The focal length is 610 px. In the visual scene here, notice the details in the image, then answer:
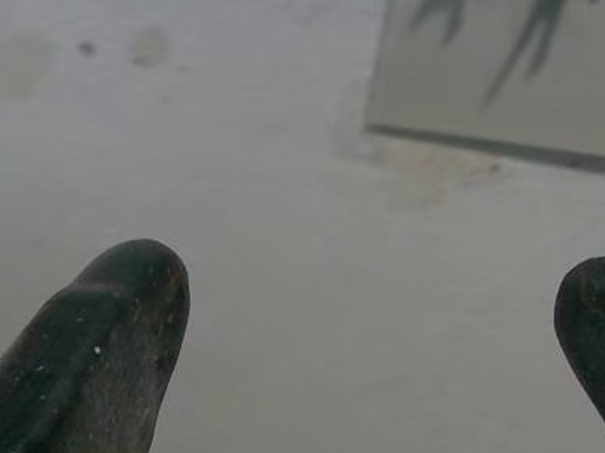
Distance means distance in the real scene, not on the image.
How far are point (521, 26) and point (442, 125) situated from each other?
7.8 centimetres

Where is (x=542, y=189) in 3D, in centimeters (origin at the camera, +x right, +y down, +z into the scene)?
(16.8, -2.5, 41.6)

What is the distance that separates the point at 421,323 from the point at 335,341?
0.067m

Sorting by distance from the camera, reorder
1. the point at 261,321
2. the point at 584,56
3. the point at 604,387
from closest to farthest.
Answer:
the point at 604,387
the point at 584,56
the point at 261,321

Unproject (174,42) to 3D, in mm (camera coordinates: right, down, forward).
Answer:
(-80, -116, 391)

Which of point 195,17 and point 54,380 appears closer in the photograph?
point 54,380

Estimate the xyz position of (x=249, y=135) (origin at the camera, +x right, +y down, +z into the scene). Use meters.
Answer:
(-0.034, -0.061, 0.411)

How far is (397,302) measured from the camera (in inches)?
18.00

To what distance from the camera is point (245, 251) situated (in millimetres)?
444

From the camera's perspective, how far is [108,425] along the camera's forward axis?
0.072m

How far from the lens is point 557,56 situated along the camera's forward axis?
377 millimetres

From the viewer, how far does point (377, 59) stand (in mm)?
387

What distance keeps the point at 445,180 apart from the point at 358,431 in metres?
0.226

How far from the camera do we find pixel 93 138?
0.417 m

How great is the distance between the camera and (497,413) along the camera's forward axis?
49.4 centimetres

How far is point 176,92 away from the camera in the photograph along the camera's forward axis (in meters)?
0.403

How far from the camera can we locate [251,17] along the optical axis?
0.382m

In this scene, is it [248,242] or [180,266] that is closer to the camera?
[180,266]

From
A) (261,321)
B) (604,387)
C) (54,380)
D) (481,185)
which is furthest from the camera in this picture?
(261,321)

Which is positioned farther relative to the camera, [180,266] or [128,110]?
[128,110]

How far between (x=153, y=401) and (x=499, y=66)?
1.154 ft

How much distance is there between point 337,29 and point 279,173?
0.102 m

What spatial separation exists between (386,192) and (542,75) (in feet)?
0.415
